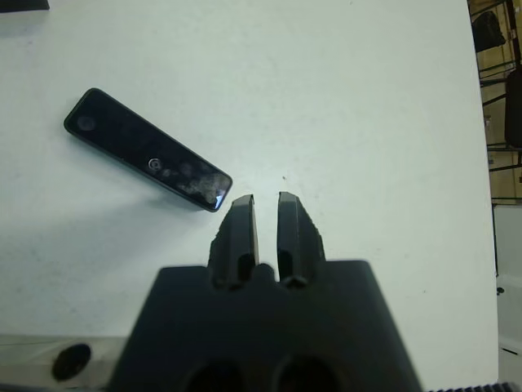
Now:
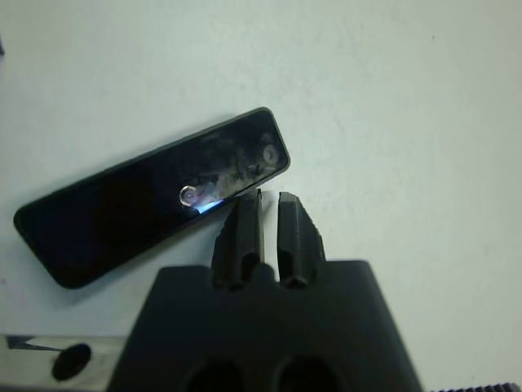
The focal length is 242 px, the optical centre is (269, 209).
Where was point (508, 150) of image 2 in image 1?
[418, 100]
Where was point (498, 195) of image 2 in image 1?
[412, 134]
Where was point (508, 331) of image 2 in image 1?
[444, 252]
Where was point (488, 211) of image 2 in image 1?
[403, 146]
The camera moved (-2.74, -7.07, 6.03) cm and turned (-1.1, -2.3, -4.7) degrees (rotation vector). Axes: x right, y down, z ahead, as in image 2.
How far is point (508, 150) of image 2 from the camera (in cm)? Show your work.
In image 1: (418, 100)
Lens distortion: too large to triangulate
Estimated depth ≈ 24.1 cm
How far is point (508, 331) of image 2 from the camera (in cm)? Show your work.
In image 1: (444, 252)
Lens distortion: too large to triangulate
Estimated depth ≈ 28.3 cm
